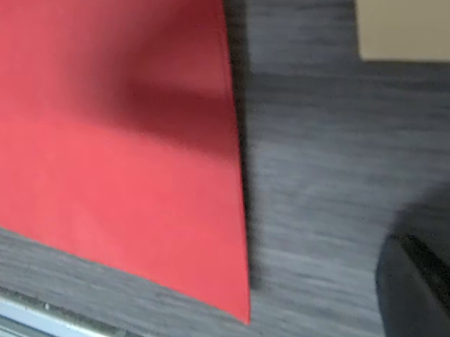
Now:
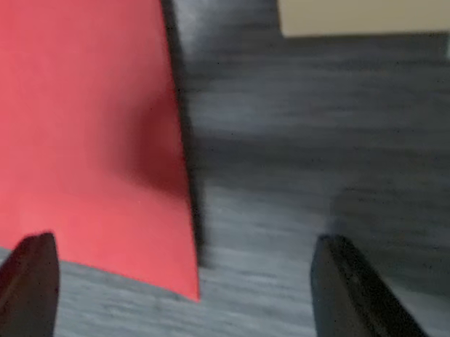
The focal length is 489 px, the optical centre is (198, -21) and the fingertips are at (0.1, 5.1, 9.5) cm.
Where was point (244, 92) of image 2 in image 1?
[310, 106]
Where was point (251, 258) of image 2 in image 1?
[310, 263]
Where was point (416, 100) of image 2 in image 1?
out of view
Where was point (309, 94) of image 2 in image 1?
[380, 112]
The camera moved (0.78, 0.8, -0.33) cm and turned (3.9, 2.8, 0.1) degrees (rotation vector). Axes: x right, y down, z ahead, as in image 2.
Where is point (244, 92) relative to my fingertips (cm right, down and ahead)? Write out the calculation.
Match in image 1: (310, 106)
Lens distortion: small
With the camera's turn undone = (310, 106) rotated by (-3.9, -2.8, -0.1) degrees = (287, 141)
Disparity in y = 141 - 92 = 49 px
Pixels from centre = 141 - (-21) = 162 px
Depth = (focal length * move down - pixels from centre * move ahead) / disparity = (489 * 0.8 - 162 * (-0.33)) / 49 = (391.2 - (-53.46)) / 49 = 444.66 / 49 = 9.1 cm
Right of the camera = (x - centre x) * depth / focal length = (244 - 198) * 9.1 / 489 = 0.9 cm
Down from the camera = (y - centre y) * depth / focal length = (92 - (-21)) * 9.1 / 489 = 2.1 cm
From the fingertips = (right, down, depth) - fingertips = (0.9, 2.1, 9.1) - (0.1, 5.1, 9.5) = (0.8, -3.0, -0.4) cm
If I closed now, would that point be between the fingertips? no
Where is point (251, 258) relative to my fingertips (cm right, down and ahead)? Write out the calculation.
Match in image 1: (310, 263)
Lens distortion: small
With the camera's turn undone = (310, 263) rotated by (-3.9, -2.8, -0.1) degrees = (290, 306)
Disparity in y = 306 - 258 = 48 px
Pixels from centre = 306 - (-21) = 327 px
Depth = (focal length * move down - pixels from centre * move ahead) / disparity = (489 * 0.8 - 327 * (-0.33)) / 48 = (391.2 - (-107.91)) / 48 = 499.11 / 48 = 10.4 cm
Right of the camera ≈ 1.1 cm
Down from the camera ≈ 5.5 cm
From the fingertips = (right, down, depth) - fingertips = (1.1, 5.5, 10.4) - (0.1, 5.1, 9.5) = (1.0, 0.4, 0.9) cm
If I closed now, would that point be between the fingertips? maybe
